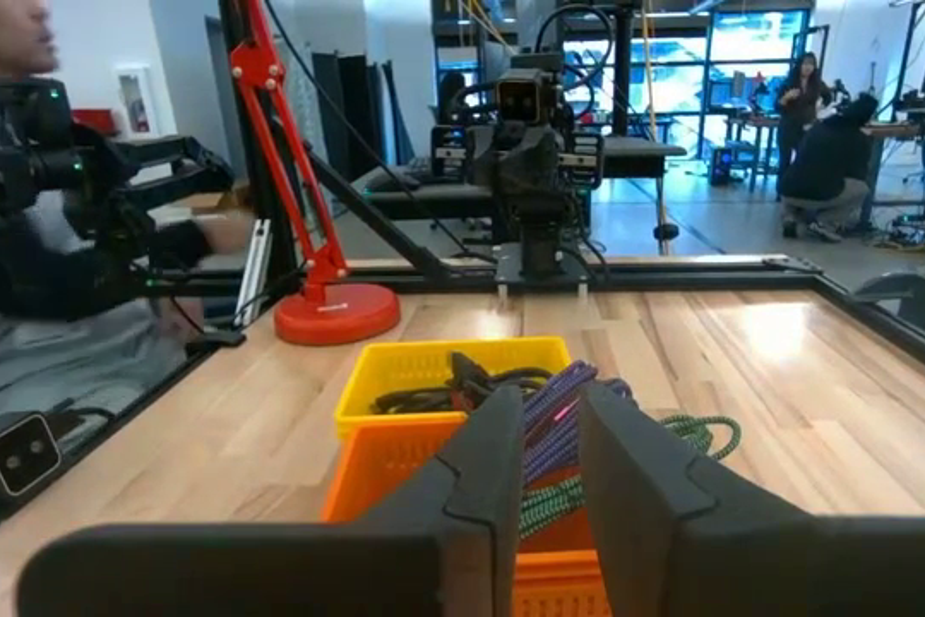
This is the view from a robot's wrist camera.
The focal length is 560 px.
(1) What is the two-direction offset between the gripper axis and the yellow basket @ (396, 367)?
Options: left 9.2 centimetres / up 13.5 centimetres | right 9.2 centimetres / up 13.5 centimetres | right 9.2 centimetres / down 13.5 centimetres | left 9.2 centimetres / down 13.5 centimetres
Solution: left 9.2 centimetres / down 13.5 centimetres
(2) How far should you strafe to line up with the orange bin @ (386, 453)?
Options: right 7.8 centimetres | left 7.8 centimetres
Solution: left 7.8 centimetres
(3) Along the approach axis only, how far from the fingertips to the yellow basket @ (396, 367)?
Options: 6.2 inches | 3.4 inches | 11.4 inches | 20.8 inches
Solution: 11.4 inches
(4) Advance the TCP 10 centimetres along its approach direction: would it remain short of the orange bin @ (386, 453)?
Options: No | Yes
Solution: Yes
